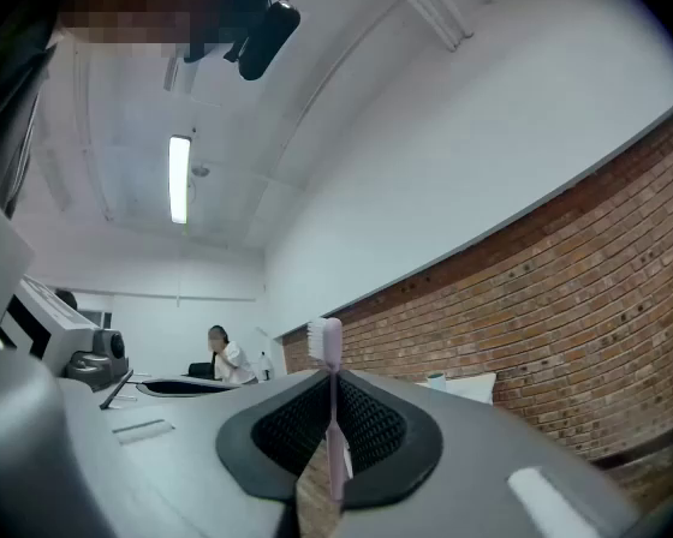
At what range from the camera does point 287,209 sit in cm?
258.5

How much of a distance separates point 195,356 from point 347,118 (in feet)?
11.37

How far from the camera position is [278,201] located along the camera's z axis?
94.91 inches

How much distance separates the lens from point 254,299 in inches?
112.61

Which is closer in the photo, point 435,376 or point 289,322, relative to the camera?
point 435,376

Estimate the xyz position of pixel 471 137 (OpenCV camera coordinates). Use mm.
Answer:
(709, -700, 709)

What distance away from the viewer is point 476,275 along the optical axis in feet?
2.70

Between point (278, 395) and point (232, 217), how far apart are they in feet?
9.72

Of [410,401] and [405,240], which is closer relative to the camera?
[410,401]

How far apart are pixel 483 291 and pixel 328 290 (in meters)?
1.17

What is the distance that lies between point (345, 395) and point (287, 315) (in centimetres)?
230.0

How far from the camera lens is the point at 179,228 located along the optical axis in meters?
2.34

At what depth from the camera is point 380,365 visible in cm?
122.7

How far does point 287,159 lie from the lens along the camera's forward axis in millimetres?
1876

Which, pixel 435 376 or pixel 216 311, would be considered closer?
pixel 435 376

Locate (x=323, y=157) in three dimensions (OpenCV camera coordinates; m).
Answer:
(-0.143, -1.279, 1.909)

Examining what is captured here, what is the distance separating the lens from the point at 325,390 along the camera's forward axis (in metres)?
0.10
